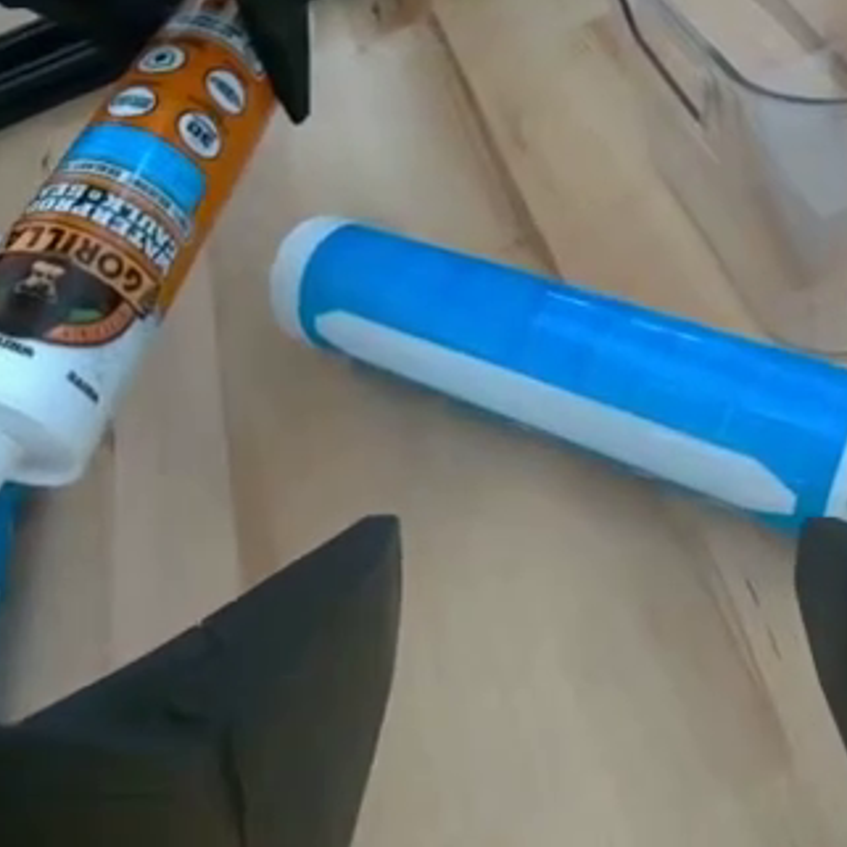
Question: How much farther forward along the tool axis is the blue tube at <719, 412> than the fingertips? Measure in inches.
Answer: 4.5 in

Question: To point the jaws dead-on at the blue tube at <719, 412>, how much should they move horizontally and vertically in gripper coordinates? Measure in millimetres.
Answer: 40 mm to the right, 25 mm down

